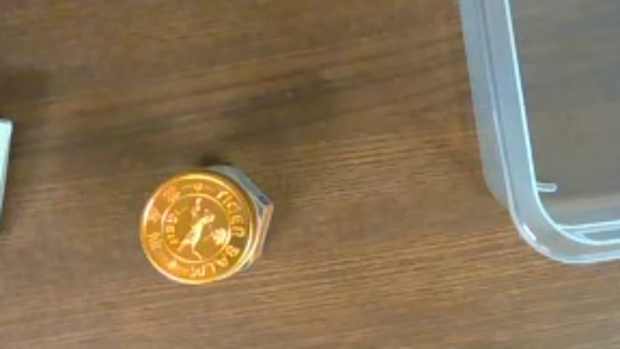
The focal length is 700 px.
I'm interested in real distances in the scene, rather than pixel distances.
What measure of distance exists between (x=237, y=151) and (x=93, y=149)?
0.060 meters

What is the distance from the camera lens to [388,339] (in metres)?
0.293

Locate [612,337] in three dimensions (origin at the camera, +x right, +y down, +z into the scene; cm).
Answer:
(12.9, 6.9, 28.6)

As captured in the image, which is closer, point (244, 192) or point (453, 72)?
point (244, 192)

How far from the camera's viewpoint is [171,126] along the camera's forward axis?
302mm

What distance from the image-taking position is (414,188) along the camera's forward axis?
293 mm

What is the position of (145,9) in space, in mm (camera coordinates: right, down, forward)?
(-68, -70, 303)

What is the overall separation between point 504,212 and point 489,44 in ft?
0.359

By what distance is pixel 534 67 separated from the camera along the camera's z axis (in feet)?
0.950

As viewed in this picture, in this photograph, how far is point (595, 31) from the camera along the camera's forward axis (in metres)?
0.288

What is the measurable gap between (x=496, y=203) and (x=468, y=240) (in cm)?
2.0

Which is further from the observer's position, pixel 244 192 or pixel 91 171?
pixel 91 171

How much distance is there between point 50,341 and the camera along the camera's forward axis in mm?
304

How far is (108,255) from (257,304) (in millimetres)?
65

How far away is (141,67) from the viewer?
0.303 m

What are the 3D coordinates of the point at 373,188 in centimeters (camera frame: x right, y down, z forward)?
(2.8, 0.6, 29.4)

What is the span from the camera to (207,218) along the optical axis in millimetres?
245

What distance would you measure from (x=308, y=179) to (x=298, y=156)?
1.1 centimetres

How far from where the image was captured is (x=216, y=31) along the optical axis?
30.1 cm

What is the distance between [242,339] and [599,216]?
0.522ft

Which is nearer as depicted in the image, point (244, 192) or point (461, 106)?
point (244, 192)
